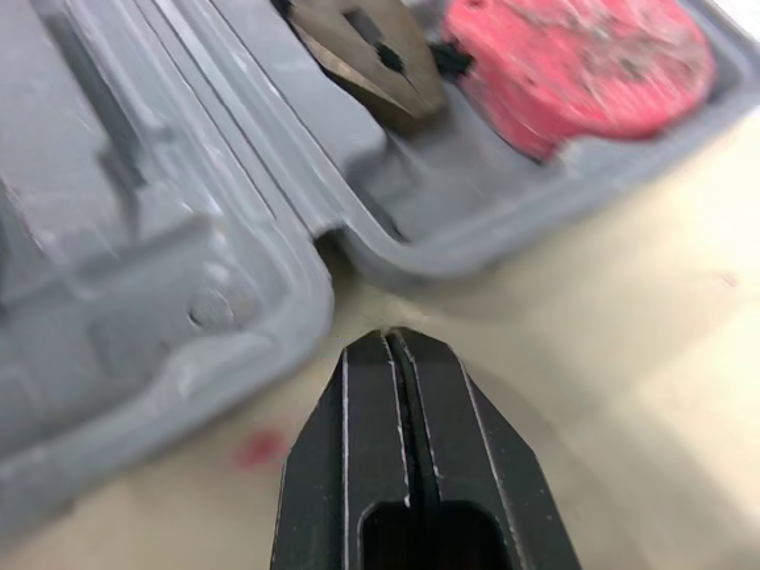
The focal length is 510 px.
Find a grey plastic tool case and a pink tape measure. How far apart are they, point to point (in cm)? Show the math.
Grey plastic tool case: pixel (137, 163), depth ~ 10.6 cm
Pink tape measure: pixel (563, 71), depth ~ 11.4 cm
Offset in the image plane ~ 9.6 cm
Depth offset = 11.4 - 10.6 = 0.8 cm
Distance = sqrt(offset in the image plane**2 + depth offset**2) = sqrt(9.6**2 + 0.8**2) = 9.6 cm
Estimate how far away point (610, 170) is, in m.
0.107
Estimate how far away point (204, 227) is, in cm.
10.2
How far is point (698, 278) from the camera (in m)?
0.126
